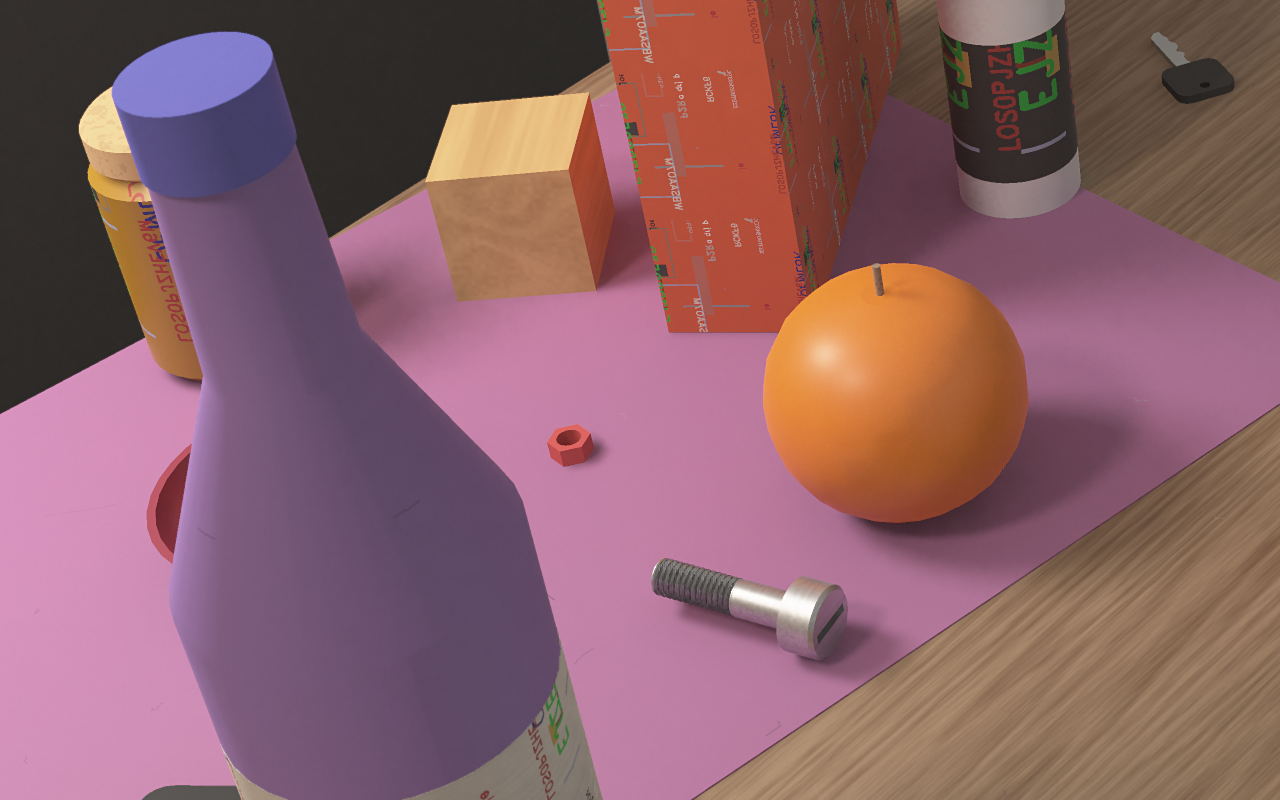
Of the cube near (522, 197) and the surface at (690, 570), the more remote from the camera is the cube near (522, 197).
Seen from the camera, of the bolt near (790, 612) and the surface at (380, 253) the further one is the surface at (380, 253).
Of the surface at (966, 397) and the key near (1191, 74), nearest the camera position is the surface at (966, 397).
In the depth comparison of the surface at (561, 263) and the surface at (1235, 738), the closer one is the surface at (1235, 738).
Straight-line distance, the cube near (522, 197) to the key near (1191, 74): 262 mm.
The bolt near (790, 612) lies at a distance from the nut near (570, 445) of about 132 mm.
The range from the camera to the nut near (570, 445) is 849 mm.
